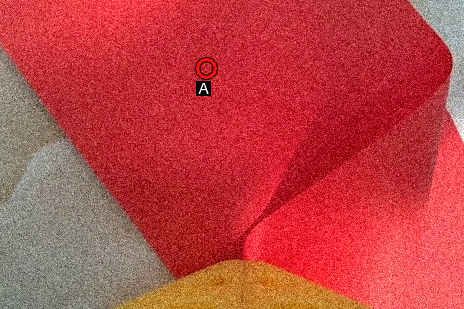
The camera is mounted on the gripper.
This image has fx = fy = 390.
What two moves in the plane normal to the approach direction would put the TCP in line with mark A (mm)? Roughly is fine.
left: 8 / up: 47
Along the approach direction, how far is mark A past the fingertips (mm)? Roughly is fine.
18
